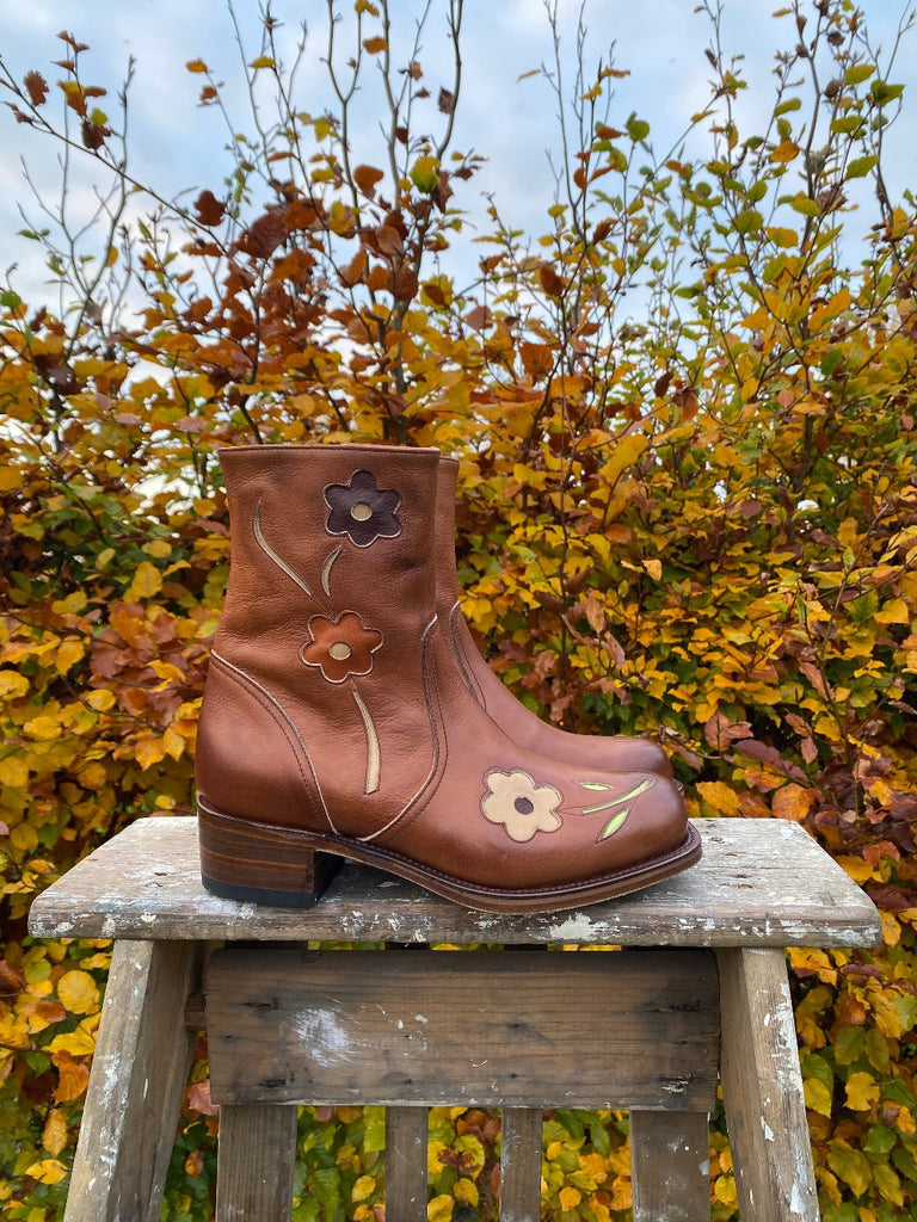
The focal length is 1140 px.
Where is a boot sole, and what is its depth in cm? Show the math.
Location: (322, 856)
Edge pixels: (202, 859), (694, 863)
Apparent size = sqrt((694 - 202)^2 + (863 - 859)^2) = 492 px
True size: about 28.7 cm
Distance from the camera = focal length * true size / apparent size = 1140 * 28.7 / 492 = 66.5 cm
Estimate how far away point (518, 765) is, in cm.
66.9
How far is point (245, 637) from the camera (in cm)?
68.6
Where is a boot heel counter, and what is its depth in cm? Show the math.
Location: (252, 754)
Edge pixels: (210, 659), (300, 826)
Apparent size = sqrt((300 - 210)^2 + (826 - 659)^2) = 190 px
True size: about 11.1 cm
Distance from the camera = focal length * true size / apparent size = 1140 * 11.1 / 190 = 66.6 cm
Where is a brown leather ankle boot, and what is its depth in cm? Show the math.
Location: (385, 713)
Edge pixels: (222, 452), (549, 907)
Apparent size = sqrt((549 - 222)^2 + (907 - 452)^2) = 560 px
True size: about 32.7 cm
Distance from the camera = focal length * true size / apparent size = 1140 * 32.7 / 560 = 66.6 cm
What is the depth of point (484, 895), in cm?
63.9
